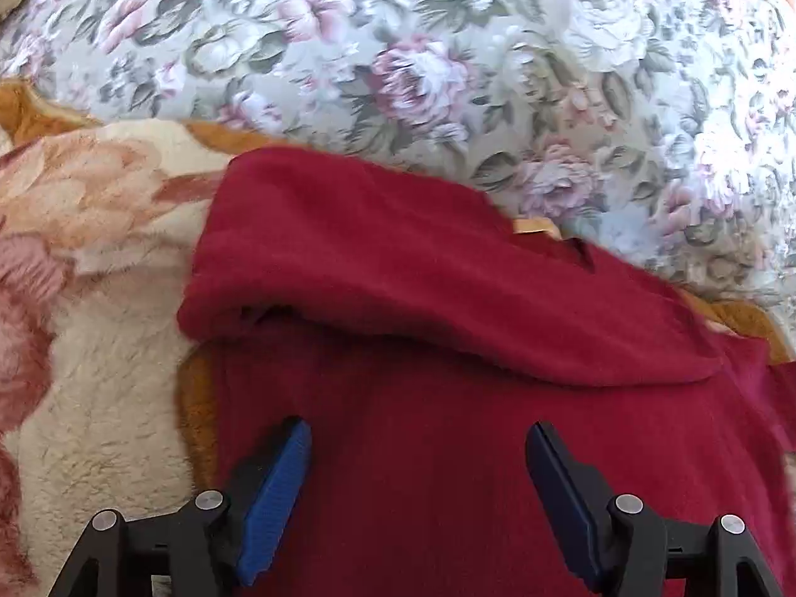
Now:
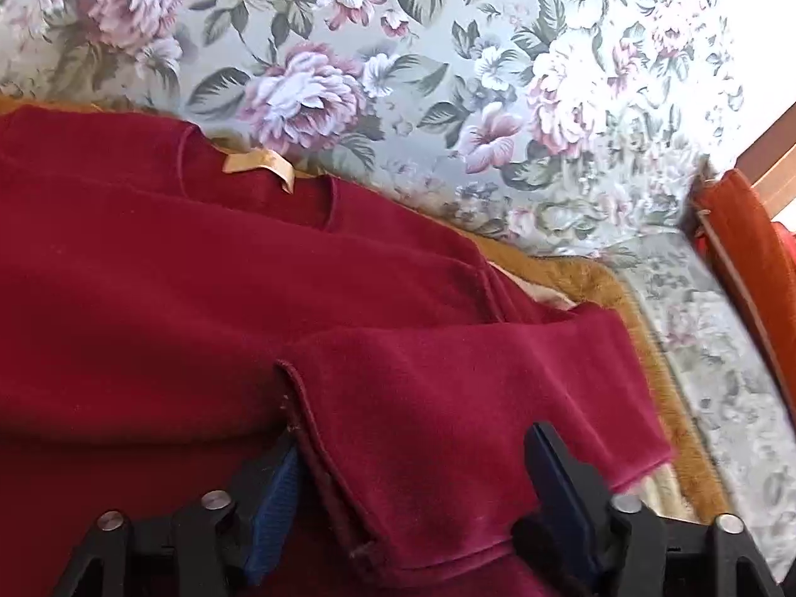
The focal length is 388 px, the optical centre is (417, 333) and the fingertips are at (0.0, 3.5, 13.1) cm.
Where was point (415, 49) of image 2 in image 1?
[623, 142]
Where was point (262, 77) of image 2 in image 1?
[528, 161]
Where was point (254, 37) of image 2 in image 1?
[520, 130]
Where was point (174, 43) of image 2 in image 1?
[461, 128]
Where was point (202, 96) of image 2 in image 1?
[484, 172]
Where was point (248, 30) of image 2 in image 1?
[516, 124]
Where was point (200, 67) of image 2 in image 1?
[482, 149]
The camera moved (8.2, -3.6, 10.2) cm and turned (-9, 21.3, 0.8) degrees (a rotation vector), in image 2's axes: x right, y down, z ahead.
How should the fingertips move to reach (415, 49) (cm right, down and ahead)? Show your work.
In image 1: (623, 142)
Lens distortion: too large to triangulate
Depth by eye ≈ 22.6 cm
Right of the camera ≈ -0.2 cm
Down from the camera ≈ -20.6 cm
Offset = (right, down, depth) - fingertips = (-0.2, -20.6, 22.6) - (0.0, 3.5, 13.1) = (-0.2, -24.1, 9.5) cm
Between the fingers? no
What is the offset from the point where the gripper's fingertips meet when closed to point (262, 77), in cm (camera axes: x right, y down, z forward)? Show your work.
In image 1: (528, 161)
Lens distortion: too large to triangulate
Depth by eye ≈ 19.6 cm
Right of the camera ≈ -10.1 cm
Down from the camera ≈ -16.6 cm
Offset = (right, down, depth) - fingertips = (-10.1, -16.6, 19.6) - (0.0, 3.5, 13.1) = (-10.1, -20.1, 6.5) cm
Between the fingers? no
